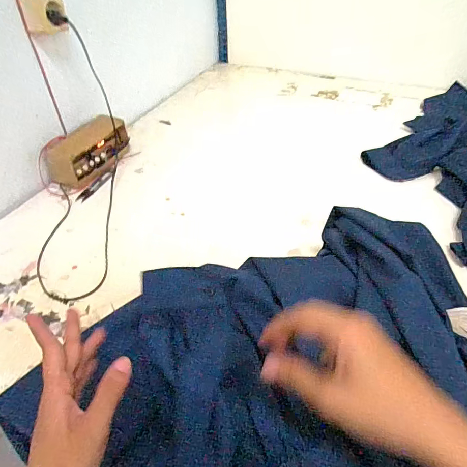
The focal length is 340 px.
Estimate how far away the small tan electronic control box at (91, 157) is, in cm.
73.1
